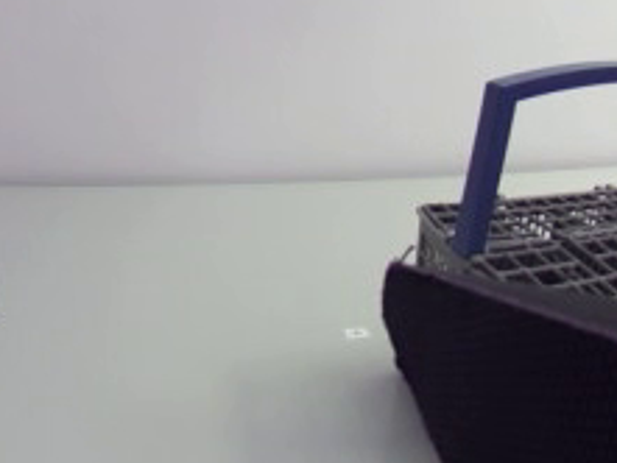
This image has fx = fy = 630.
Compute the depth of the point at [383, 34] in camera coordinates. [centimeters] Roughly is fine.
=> Roughly 79 cm from the viewpoint.
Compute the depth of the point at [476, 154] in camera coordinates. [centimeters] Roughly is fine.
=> Roughly 31 cm from the viewpoint.
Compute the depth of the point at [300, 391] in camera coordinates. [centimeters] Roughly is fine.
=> Roughly 41 cm from the viewpoint.
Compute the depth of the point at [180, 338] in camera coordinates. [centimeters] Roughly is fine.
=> Roughly 46 cm from the viewpoint.
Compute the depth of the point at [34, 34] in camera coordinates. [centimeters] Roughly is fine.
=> Roughly 69 cm from the viewpoint.
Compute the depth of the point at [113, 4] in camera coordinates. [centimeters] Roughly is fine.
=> Roughly 70 cm from the viewpoint.
